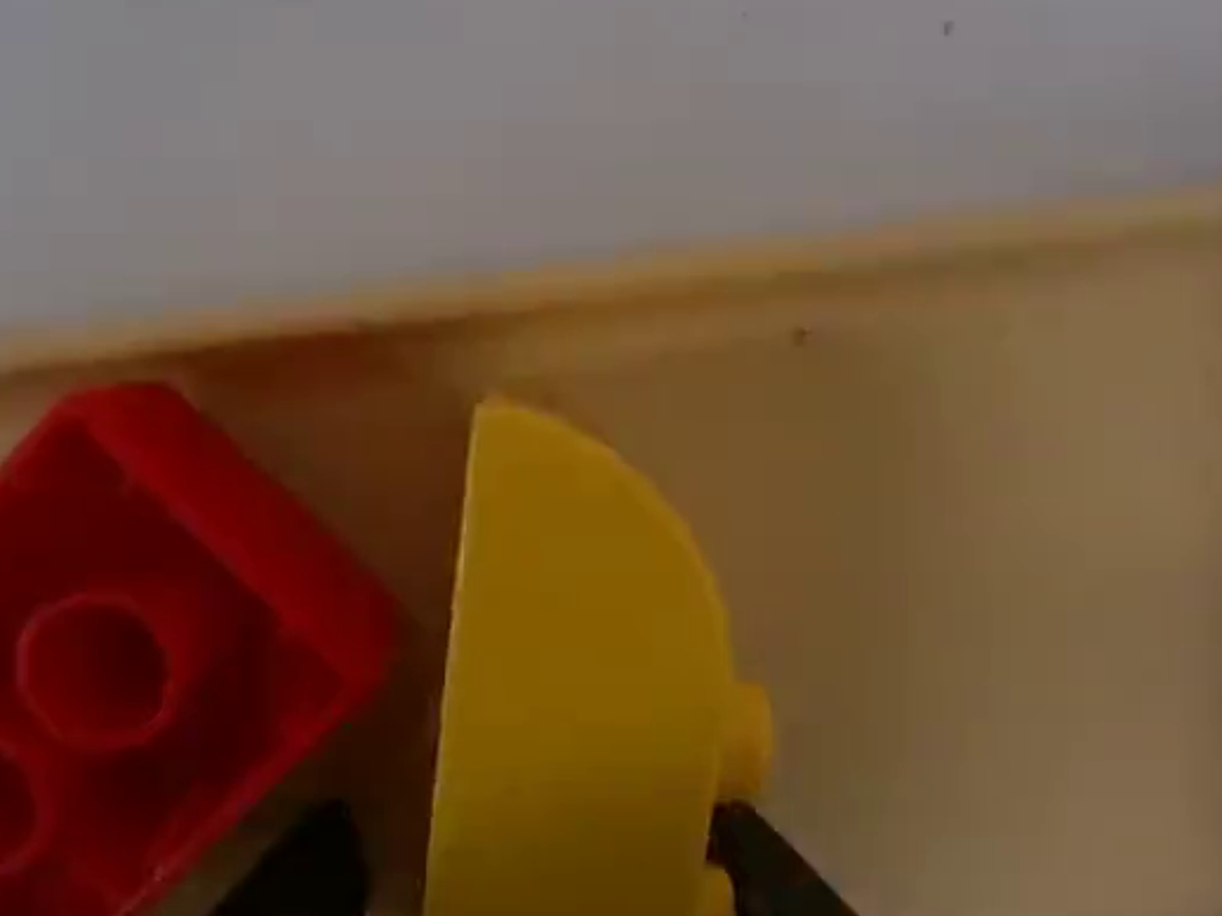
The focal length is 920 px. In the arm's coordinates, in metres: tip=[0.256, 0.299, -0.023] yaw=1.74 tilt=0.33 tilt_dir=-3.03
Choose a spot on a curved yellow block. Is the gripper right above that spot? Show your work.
Curved yellow block: at (570, 759)
Where the gripper would land: (526, 839)
Offset right in the image: about 0.003 m
Offset up in the image: about 0.018 m
Image right, in the arm's axes = (cos(yaw), sin(yaw)) = (cos(1.74), sin(1.74)) = (-0.168, 0.986)
Image up, in the arm's axes = (-sin(yaw), cos(yaw)) = (-0.986, -0.168)
Move = offset right * image right + offset up * image up = 0.003 * (-0.168, 0.986) + 0.018 * (-0.986, -0.168) = (-0.018, 0.000) m
Goal = tip + move = (0.256, 0.299) + (-0.018, 0.000) = (0.238, 0.299) m
Length of the move = sqrt((-0.018)^2 + 0.000^2) = 0.018 m
Lined up (within 0.02 m)? 0.018 < 0.02, so yes
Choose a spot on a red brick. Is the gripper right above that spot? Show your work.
Red brick: at (81, 709)
Where the gripper would land: (526, 839)
Offset right in the image: about -0.037 m
Offset up in the image: about 0.021 m
Image right, in the arm's axes = (cos(yaw), sin(yaw)) = (cos(1.74), sin(1.74)) = (-0.168, 0.986)
Image up, in the arm's axes = (-sin(yaw), cos(yaw)) = (-0.986, -0.168)
Move = offset right * image right + offset up * image up = -0.037 * (-0.168, 0.986) + 0.021 * (-0.986, -0.168) = (-0.014, -0.040) m
Goal = tip + move = (0.256, 0.299) + (-0.014, -0.040) = (0.242, 0.259) m
Length of the move = sqrt((-0.014)^2 + (-0.040)^2) = 0.042 m
Lined up (within 0.02 m)? 0.042 >= 0.02, so no
